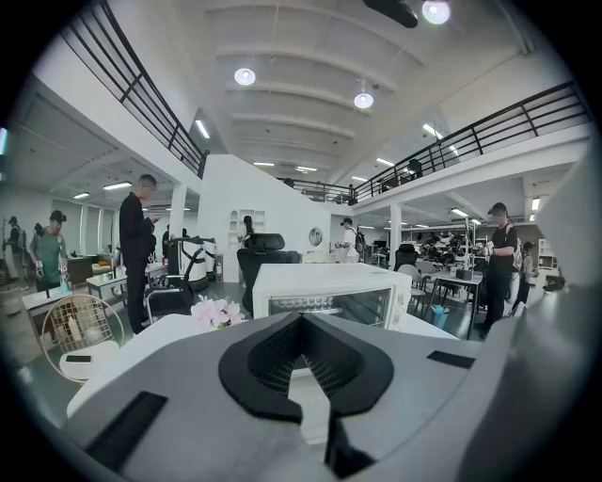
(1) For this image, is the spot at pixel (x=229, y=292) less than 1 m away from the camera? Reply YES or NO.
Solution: NO.
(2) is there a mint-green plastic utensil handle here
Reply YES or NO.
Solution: NO.
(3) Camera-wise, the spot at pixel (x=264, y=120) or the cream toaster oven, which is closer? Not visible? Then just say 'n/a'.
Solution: That would be the cream toaster oven.
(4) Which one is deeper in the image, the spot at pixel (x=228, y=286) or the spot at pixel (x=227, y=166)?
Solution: The spot at pixel (x=227, y=166), by depth.
